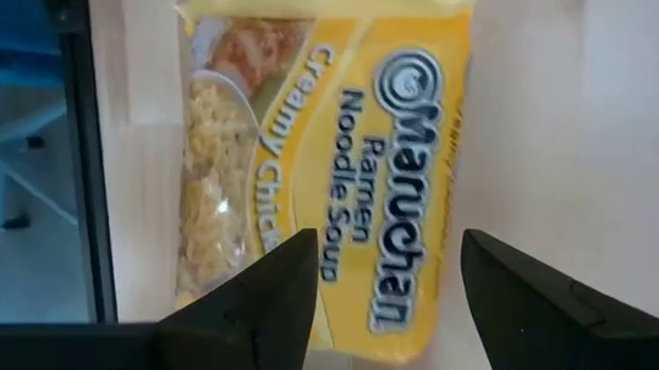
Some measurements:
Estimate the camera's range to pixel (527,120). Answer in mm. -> 147 mm
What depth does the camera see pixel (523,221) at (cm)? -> 15.2 cm
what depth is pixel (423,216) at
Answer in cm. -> 13.4 cm
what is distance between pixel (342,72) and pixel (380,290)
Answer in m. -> 0.077 m
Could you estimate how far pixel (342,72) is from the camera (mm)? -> 137 mm
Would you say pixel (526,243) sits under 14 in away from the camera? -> yep
